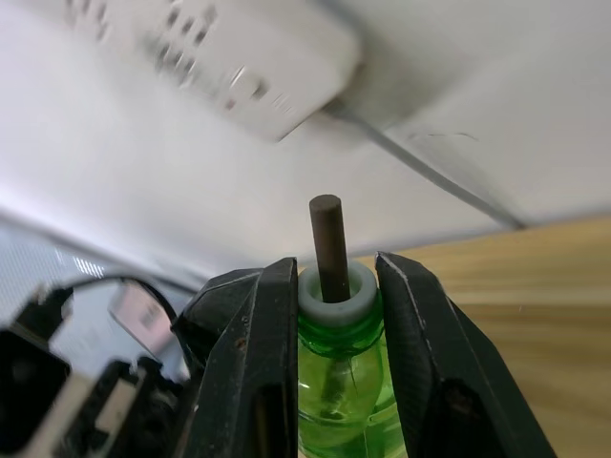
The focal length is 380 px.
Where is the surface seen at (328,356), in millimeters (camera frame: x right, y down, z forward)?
(6, 31, 91)

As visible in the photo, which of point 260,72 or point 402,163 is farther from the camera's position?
point 402,163

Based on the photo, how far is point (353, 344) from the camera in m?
0.089

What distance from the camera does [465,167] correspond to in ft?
0.762

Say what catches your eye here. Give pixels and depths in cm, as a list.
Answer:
- dark wick (328,246): 8.7 cm
- green liquid bottle (336,373): 9.4 cm

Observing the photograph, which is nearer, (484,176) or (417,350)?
(417,350)

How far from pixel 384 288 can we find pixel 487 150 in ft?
0.527

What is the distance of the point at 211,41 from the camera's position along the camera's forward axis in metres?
0.162

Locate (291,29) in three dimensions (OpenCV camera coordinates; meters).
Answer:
(-0.005, -0.080, 0.147)

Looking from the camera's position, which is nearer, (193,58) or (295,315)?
(295,315)

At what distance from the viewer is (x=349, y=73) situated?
6.28 inches

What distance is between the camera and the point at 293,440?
6.5 centimetres

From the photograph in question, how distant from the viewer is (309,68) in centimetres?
15.9

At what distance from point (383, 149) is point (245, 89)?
99 mm

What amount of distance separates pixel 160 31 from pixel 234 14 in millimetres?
42

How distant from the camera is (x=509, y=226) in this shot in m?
0.282

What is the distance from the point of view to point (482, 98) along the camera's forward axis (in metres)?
0.179
